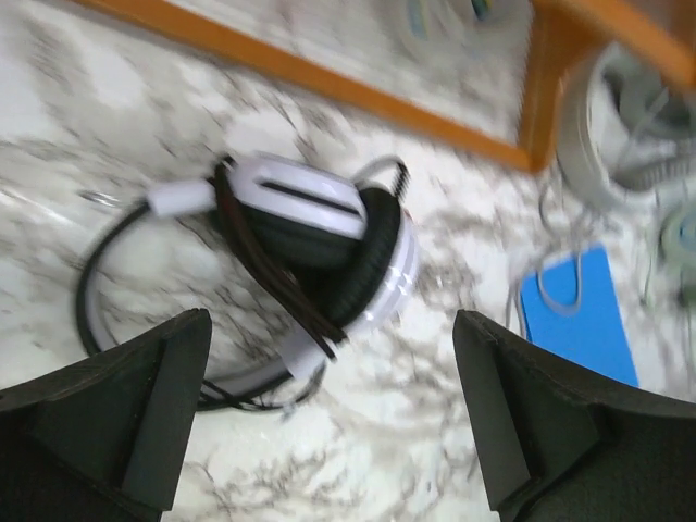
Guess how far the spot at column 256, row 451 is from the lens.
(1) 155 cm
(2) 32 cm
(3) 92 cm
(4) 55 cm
(2) 32 cm
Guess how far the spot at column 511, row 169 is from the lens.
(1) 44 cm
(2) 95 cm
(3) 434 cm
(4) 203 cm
(1) 44 cm
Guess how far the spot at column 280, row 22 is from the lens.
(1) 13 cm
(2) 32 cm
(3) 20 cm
(2) 32 cm
